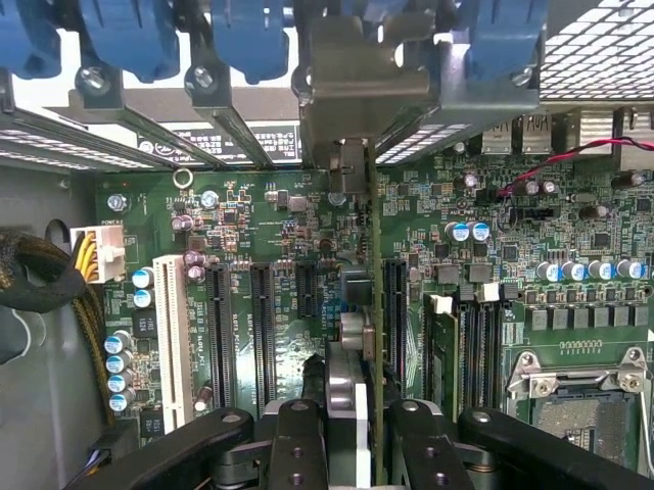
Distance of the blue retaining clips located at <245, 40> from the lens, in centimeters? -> Somewhere near 6.5 centimeters.
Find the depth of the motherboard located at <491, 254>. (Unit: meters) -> About 0.192 meters from the camera.
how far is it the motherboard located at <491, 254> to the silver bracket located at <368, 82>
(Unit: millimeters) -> Just about 142 millimeters.
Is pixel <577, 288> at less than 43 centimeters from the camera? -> yes
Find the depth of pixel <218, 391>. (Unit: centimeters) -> Close to 18.8 centimeters.
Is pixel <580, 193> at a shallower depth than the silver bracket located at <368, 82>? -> no
